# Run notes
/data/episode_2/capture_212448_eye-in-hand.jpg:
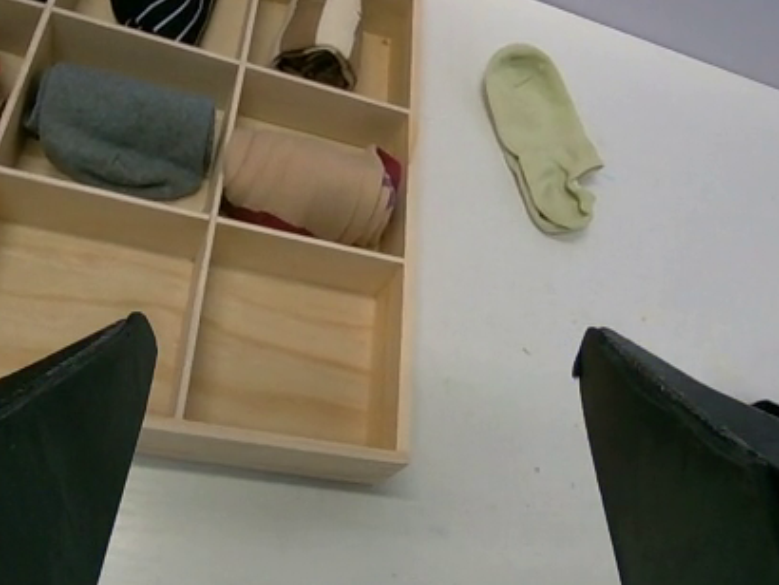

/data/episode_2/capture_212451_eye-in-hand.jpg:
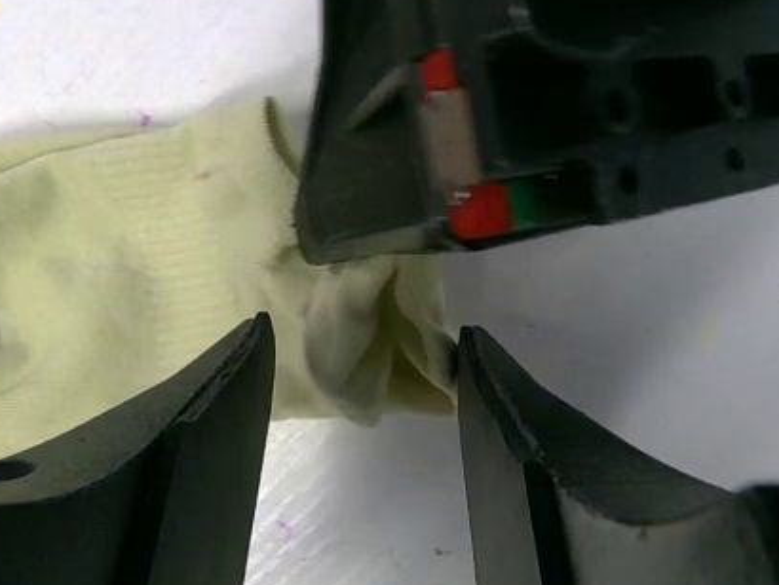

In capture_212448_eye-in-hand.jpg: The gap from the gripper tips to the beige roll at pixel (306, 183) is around 26.6 cm.
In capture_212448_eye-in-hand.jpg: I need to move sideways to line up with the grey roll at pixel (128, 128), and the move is 14.3 cm to the left.
